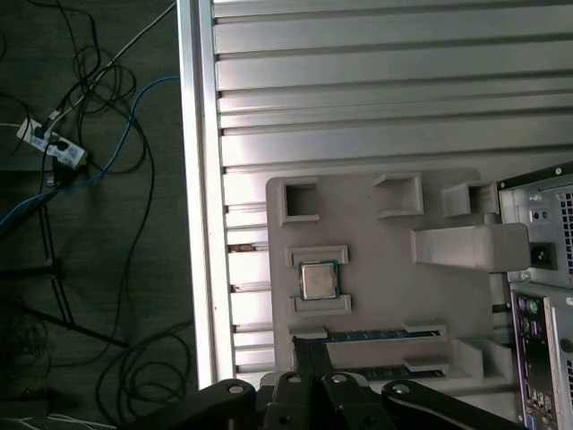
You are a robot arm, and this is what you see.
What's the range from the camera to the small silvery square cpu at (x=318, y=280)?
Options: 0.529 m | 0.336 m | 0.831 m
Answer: 0.336 m
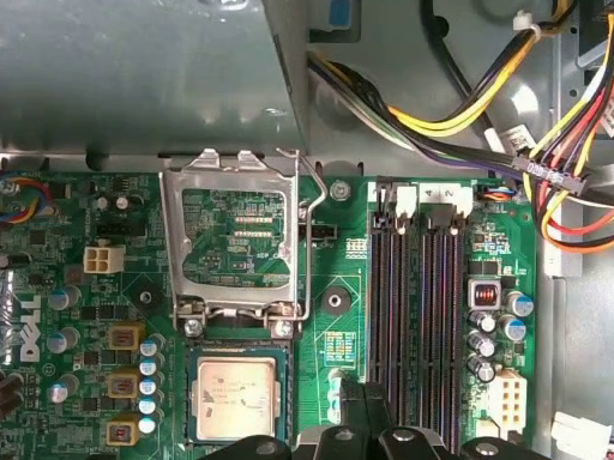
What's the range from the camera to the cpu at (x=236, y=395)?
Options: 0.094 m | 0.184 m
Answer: 0.184 m
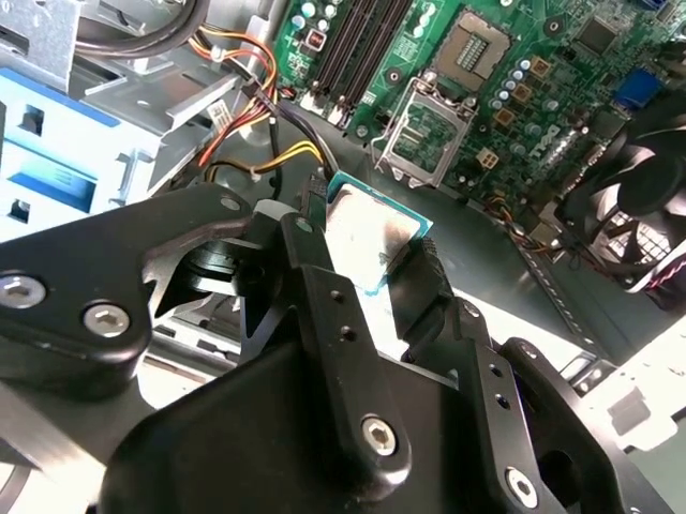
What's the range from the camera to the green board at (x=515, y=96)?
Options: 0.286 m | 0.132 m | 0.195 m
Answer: 0.286 m
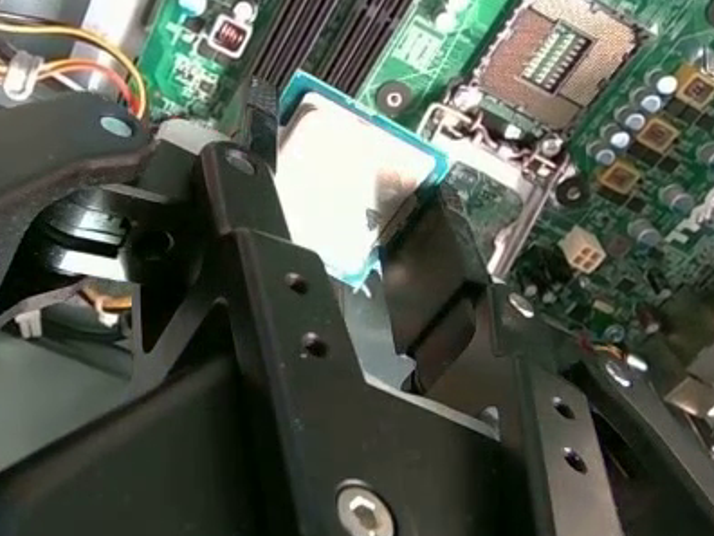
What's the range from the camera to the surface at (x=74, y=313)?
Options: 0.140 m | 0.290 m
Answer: 0.290 m
